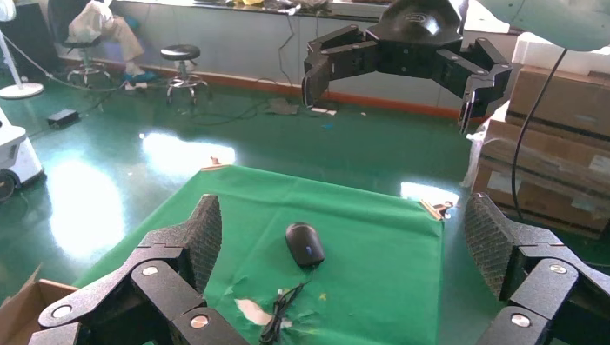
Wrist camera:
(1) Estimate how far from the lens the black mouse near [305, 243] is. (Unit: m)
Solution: About 0.71 meters.
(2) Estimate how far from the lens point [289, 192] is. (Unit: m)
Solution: About 0.91 meters.
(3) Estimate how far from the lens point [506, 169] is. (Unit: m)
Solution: About 1.94 meters.
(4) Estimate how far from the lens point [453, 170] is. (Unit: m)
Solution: About 2.58 meters.
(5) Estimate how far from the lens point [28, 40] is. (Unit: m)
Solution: About 3.81 meters.
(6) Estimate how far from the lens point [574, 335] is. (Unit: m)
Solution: About 0.10 meters.
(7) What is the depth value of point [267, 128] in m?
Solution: About 3.14 meters.
